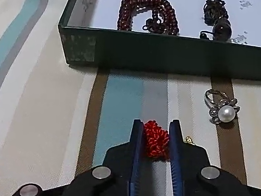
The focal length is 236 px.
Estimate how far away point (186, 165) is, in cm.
7.9
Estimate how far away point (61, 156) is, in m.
0.118
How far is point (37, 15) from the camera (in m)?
0.190
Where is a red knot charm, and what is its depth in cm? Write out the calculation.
Location: (156, 144)
Edges: (156, 121), (156, 160)
Apparent size = 160 - 121 = 39 px
Actual size ≈ 2.2 cm
Depth = focal length * actual size / apparent size = 236 * 2.2 / 39 = 13.3 cm
